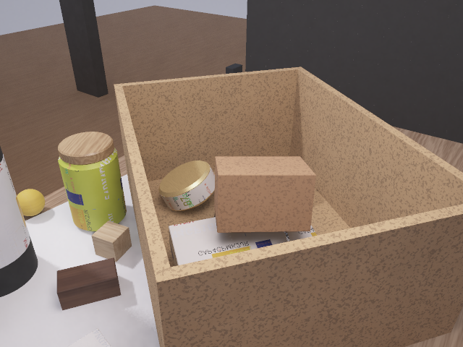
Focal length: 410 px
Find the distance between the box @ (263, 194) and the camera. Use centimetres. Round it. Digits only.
44

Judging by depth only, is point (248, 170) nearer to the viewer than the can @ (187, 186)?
Yes.

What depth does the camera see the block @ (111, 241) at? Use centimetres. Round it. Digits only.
50

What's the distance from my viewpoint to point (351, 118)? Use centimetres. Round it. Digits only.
53

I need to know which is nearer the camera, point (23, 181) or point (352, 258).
point (352, 258)

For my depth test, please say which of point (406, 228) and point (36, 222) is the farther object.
point (36, 222)

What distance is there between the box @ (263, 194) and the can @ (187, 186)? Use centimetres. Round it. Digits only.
16

